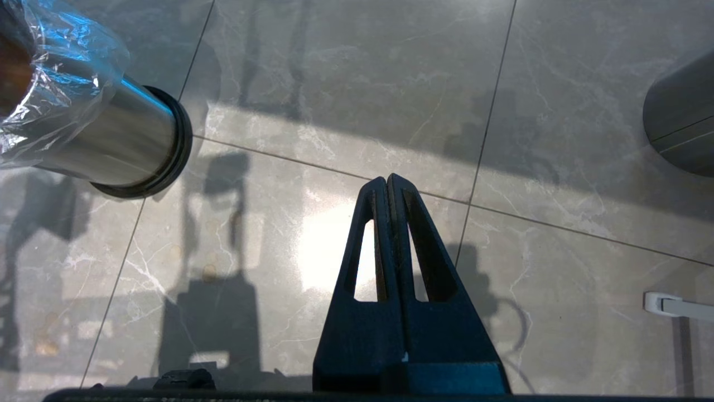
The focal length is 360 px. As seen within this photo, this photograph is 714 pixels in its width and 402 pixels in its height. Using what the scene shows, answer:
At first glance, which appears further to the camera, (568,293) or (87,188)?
(87,188)

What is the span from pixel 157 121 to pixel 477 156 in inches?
22.14

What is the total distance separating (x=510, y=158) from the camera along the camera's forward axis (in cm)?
63.8

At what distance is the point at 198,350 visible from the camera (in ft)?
2.079

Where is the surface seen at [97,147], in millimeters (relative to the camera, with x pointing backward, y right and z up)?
(-508, -376, 82)

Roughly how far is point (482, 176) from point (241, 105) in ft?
1.547

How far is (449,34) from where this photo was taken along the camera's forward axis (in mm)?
679

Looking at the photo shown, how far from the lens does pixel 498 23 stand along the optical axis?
0.675 metres

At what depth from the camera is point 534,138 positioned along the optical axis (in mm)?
640

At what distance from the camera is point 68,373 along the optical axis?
0.644 meters

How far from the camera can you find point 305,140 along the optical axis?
0.672 metres

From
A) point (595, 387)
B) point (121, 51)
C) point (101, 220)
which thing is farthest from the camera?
point (101, 220)

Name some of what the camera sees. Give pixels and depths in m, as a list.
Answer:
- tiled floor (346, 100): 0.677 m

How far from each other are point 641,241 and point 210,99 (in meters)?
0.822

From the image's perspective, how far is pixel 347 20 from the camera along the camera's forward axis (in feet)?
2.286

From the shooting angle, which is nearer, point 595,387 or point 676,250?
point 595,387

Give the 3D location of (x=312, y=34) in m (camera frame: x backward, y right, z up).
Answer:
(-0.697, -0.093, 0.332)

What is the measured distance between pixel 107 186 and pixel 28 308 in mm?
275
